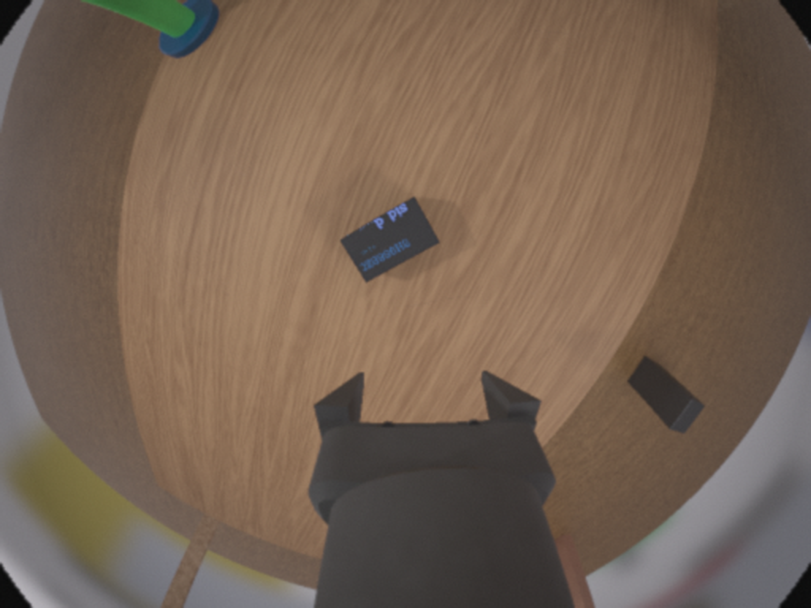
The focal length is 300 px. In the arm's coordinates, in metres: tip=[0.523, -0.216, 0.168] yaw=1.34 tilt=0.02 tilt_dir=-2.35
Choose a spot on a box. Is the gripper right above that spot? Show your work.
Box: pixel (390, 239)
Spot straight below the gripper: (417, 289)
Error right in the picture ≈ -0.026 m
Error up in the picture ≈ 0.059 m
Picture right, in the arm's axes = (cos(yaw), sin(yaw)) = (cos(1.34), sin(1.34)) = (0.229, 0.973)
Picture up, in the arm's axes = (-sin(yaw), cos(yaw)) = (-0.973, 0.229)
Move = error right × picture right + error up × picture up = -0.026 × (0.229, 0.973) + 0.059 × (-0.973, 0.229) = (-0.063, -0.012) m
New position = tip + move = (0.523, -0.216) + (-0.063, -0.012) = (0.460, -0.228) m
Length of the move = √((-0.063)² + (-0.012)²) = 0.064 m
Lined up (within 0.02 m)? 0.064 ≥ 0.02, so no
